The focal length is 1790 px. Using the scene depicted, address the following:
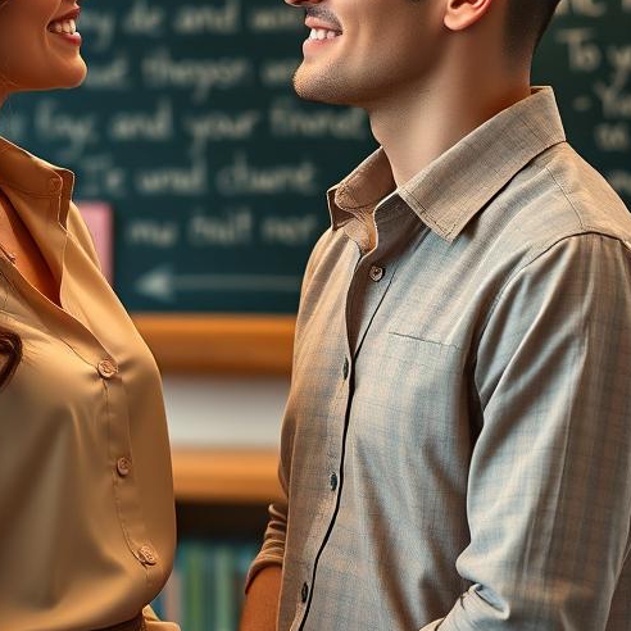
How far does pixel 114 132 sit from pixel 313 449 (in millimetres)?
1892

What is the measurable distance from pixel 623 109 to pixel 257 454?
0.93 m

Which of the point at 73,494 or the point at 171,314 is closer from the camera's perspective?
the point at 73,494

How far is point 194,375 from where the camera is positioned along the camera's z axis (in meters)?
3.42

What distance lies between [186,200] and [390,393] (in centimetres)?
194

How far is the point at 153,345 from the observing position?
337 centimetres

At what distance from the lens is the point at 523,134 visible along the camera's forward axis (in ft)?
5.06

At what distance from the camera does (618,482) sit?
1.39 meters

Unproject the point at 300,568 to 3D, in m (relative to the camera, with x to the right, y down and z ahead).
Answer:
(-0.01, 0.23, 1.62)

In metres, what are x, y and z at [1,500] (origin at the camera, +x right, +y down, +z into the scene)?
(-0.26, 0.15, 1.47)

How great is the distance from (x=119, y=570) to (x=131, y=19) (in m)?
2.00

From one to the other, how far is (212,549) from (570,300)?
6.52ft

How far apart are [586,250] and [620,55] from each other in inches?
77.7

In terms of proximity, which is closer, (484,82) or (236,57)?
(484,82)

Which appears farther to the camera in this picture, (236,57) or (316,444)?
(236,57)

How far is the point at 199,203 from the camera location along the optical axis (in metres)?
3.42

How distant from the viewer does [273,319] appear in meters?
3.40

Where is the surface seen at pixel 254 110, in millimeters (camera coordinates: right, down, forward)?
(-115, -388, 3380)

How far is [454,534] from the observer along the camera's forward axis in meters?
1.50

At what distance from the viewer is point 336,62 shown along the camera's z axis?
1584 millimetres

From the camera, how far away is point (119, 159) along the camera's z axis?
343cm
